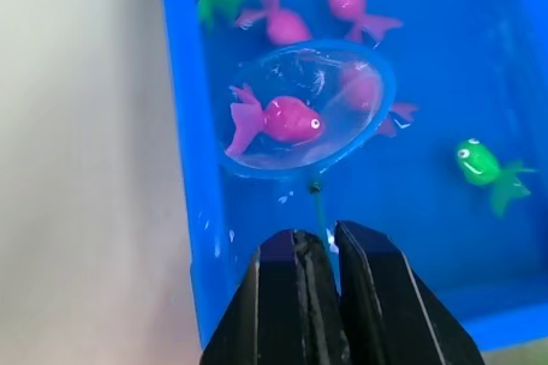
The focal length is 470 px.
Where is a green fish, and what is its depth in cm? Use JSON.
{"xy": [481, 169], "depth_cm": 22.2}
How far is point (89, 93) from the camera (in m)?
0.223
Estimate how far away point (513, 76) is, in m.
0.243
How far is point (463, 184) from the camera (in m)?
0.227
